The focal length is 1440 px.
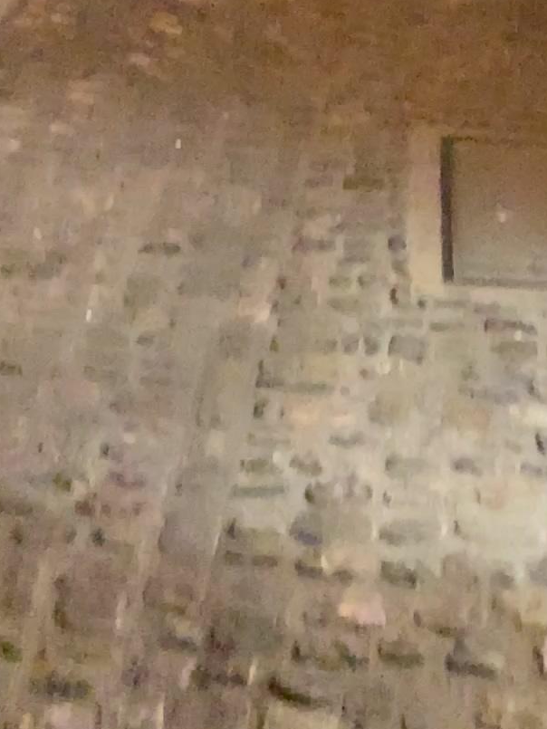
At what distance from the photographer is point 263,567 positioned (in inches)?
83.2

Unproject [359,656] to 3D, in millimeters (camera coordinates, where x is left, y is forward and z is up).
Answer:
(-115, 1932, -388)

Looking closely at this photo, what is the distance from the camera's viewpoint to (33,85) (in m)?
3.95

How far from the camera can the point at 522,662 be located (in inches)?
75.1

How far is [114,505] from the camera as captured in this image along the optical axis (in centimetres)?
224

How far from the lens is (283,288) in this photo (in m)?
2.91

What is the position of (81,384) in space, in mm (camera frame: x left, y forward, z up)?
(335, 2548, -33)

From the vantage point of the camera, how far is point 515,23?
193 inches

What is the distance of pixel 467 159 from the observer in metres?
3.60

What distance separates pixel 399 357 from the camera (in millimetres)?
2675

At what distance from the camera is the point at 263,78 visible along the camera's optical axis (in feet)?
13.7
